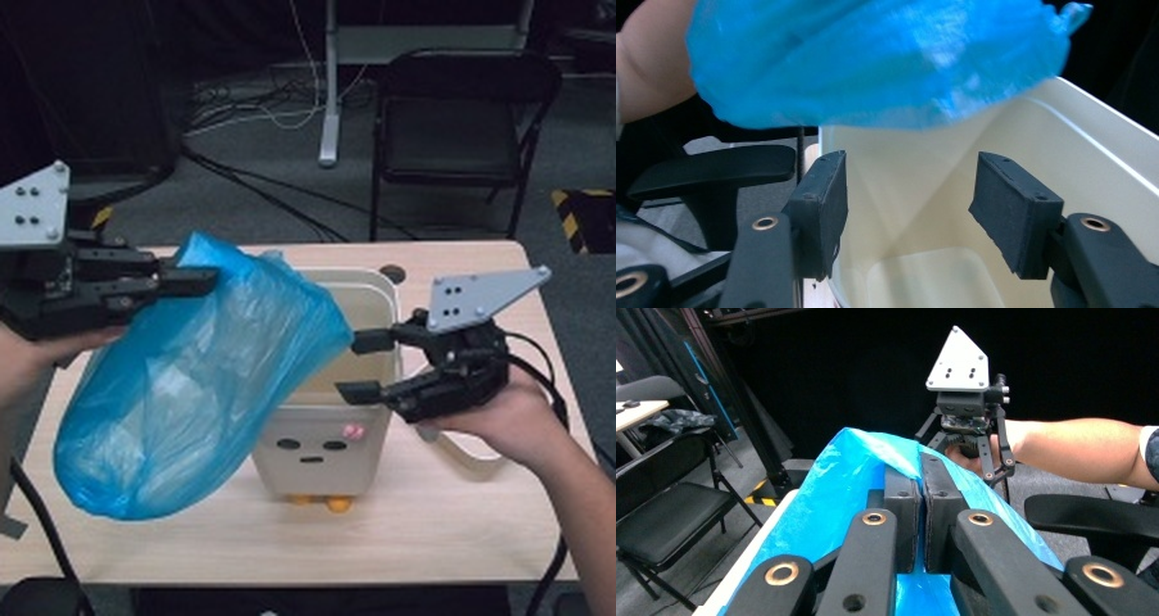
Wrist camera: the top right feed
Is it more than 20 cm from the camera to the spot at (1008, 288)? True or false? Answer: true
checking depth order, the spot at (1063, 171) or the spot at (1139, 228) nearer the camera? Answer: the spot at (1139, 228)
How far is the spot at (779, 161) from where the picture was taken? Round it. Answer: 48 cm
